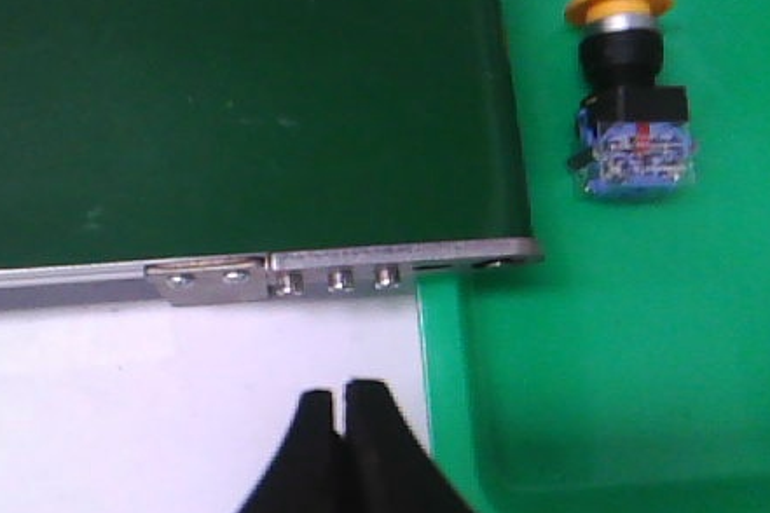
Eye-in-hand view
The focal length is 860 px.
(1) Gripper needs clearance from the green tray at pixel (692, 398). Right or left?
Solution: left
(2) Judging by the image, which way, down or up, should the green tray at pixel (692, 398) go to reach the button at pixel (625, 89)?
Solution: up
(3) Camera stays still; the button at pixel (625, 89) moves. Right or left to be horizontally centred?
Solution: left
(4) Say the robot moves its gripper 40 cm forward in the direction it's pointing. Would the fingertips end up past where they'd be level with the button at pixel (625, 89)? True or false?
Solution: true
